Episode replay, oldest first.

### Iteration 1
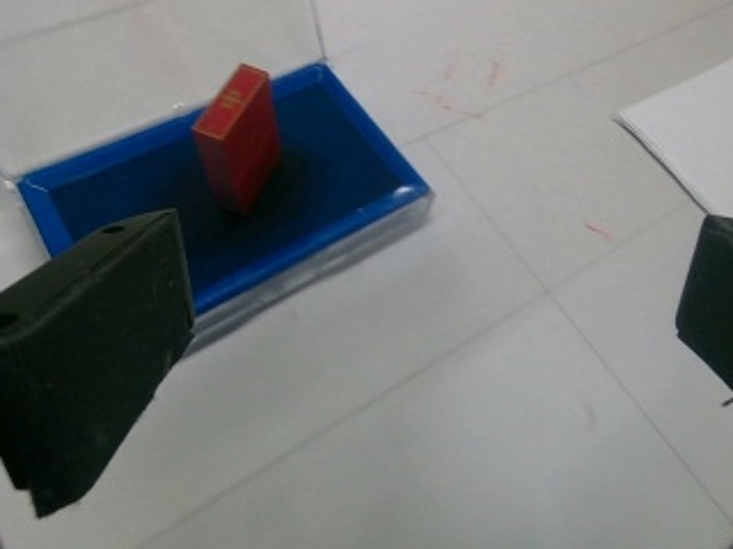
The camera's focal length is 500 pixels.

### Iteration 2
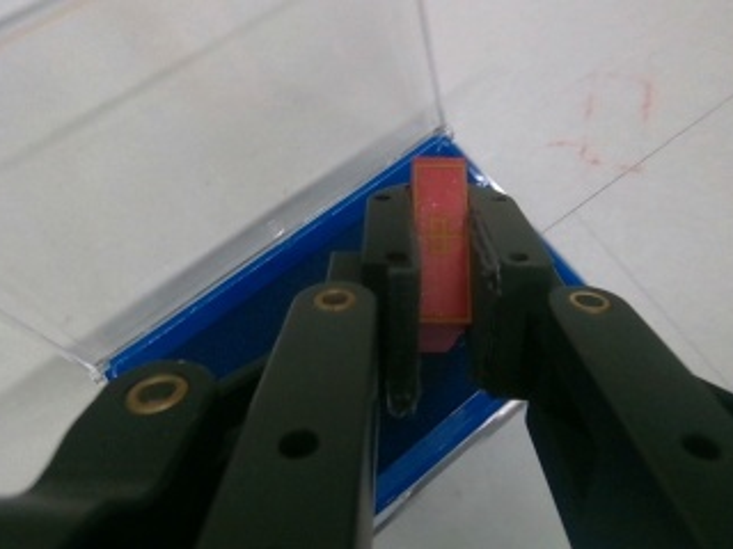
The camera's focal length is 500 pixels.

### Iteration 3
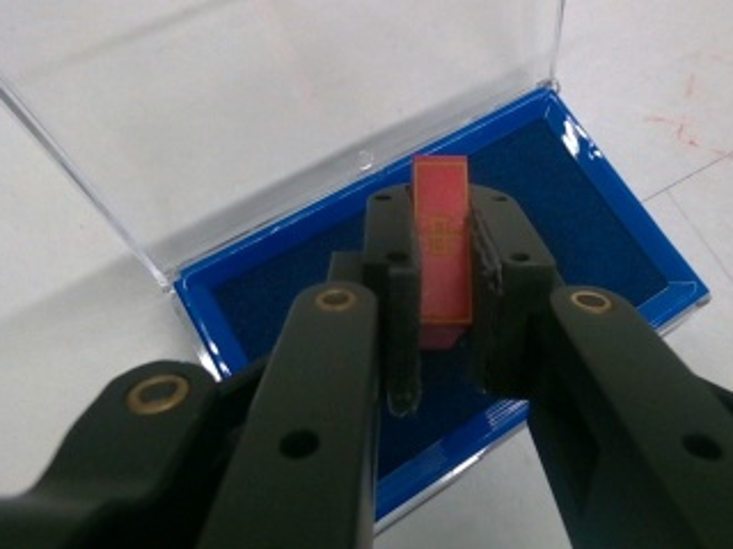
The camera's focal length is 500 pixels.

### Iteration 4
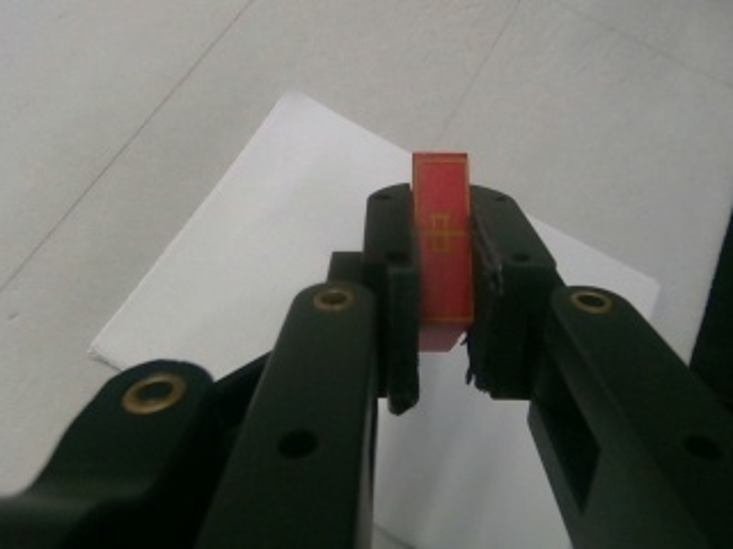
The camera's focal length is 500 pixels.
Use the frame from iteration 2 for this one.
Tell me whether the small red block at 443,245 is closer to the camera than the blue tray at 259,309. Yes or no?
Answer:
yes
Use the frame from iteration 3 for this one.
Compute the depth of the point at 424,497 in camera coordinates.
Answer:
12.5cm
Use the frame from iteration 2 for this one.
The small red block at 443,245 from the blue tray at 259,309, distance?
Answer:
7.4cm
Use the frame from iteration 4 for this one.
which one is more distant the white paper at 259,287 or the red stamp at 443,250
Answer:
the white paper
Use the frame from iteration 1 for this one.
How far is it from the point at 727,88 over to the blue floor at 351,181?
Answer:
22.5cm
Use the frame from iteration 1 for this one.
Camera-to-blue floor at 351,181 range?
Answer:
20.1cm
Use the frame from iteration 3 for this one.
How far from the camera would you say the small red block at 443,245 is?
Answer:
10.4cm
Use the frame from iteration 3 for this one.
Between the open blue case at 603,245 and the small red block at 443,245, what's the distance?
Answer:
6.9cm
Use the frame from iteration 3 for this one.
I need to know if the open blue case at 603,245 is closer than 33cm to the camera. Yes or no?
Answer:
yes
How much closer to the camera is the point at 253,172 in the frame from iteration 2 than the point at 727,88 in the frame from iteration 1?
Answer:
7.3cm
